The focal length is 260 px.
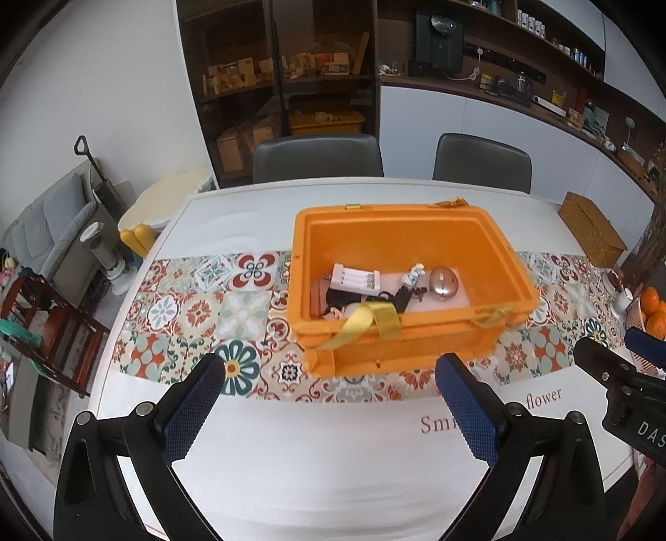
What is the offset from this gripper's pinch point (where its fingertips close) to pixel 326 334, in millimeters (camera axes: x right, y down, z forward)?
(-3, 13, 104)

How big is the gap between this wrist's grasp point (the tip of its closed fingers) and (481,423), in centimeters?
8.3

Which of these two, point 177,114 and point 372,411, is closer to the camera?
point 372,411

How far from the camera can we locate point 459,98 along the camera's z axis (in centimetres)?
79.0

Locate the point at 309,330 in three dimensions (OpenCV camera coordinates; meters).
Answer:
(-0.019, 0.044, 0.233)

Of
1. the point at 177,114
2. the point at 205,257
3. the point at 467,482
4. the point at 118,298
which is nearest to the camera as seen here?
the point at 467,482

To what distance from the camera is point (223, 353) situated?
37.5cm

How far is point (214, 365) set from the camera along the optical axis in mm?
98

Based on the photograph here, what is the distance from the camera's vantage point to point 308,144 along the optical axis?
25.90 inches

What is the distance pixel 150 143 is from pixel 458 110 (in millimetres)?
1861

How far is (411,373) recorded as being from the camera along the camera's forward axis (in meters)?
0.340

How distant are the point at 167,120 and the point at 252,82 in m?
0.742

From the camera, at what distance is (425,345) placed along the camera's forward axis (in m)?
0.307

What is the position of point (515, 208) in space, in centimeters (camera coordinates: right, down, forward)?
(55.8, -22.5, 59.6)

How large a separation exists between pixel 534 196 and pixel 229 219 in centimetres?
99.2

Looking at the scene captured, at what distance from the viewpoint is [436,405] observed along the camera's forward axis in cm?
30.6

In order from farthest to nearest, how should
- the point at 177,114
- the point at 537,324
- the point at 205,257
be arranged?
the point at 177,114
the point at 205,257
the point at 537,324

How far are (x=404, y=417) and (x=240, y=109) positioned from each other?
153.2 centimetres

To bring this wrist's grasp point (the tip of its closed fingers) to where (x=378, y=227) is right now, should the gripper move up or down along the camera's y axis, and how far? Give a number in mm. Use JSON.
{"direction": "up", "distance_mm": 116}

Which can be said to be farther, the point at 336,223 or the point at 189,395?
the point at 336,223

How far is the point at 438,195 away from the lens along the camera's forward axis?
62.5 centimetres

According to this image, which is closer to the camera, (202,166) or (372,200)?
(372,200)

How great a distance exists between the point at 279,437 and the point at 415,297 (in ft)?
0.971

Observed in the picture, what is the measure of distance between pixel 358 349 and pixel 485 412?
237 millimetres

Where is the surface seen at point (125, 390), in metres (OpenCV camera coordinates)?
(-0.371, 0.194, 0.322)

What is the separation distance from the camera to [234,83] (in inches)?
34.88

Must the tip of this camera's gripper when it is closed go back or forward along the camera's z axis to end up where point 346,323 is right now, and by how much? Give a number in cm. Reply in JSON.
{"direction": "forward", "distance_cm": 9.9}
